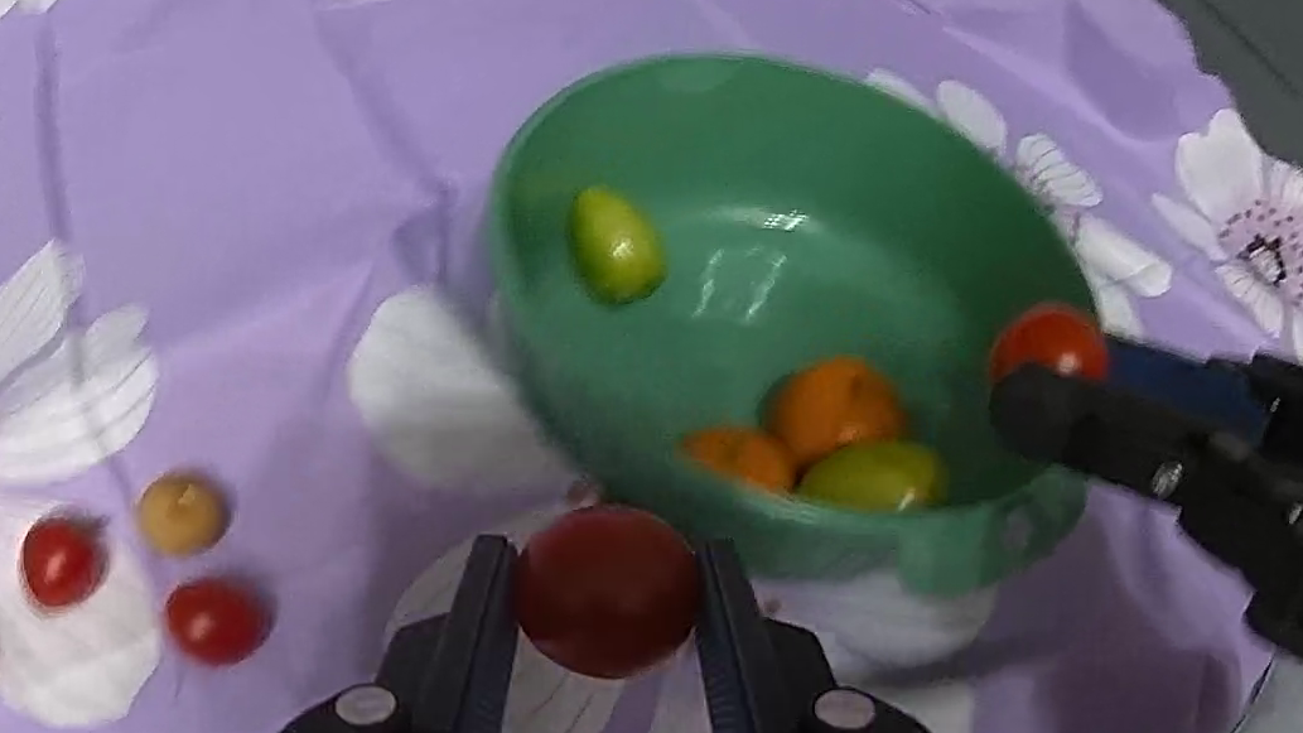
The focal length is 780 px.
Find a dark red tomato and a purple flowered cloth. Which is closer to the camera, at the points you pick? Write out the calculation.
Dark red tomato: pixel (609, 580), depth ~ 10.7 cm
Purple flowered cloth: pixel (56, 131), depth ~ 32.0 cm
Comparison: 10.7 < 32.0
Answer: dark red tomato
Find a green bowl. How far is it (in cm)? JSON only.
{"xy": [819, 216], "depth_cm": 32.5}
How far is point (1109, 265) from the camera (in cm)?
40.1
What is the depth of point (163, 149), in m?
0.32
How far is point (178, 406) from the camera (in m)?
0.22
